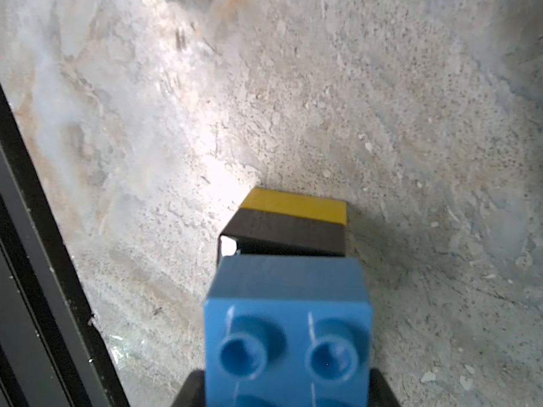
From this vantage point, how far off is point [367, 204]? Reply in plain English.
The depth is 12.7 cm.
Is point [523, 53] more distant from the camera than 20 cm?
no
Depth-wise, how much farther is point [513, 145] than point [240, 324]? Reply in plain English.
I'd say 3.7 cm.
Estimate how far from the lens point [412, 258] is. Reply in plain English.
The camera is 13.1 cm from point [412, 258].
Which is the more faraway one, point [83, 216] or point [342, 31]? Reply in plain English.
Point [83, 216] is further.
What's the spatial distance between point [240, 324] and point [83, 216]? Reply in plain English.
Approximately 9.5 cm.
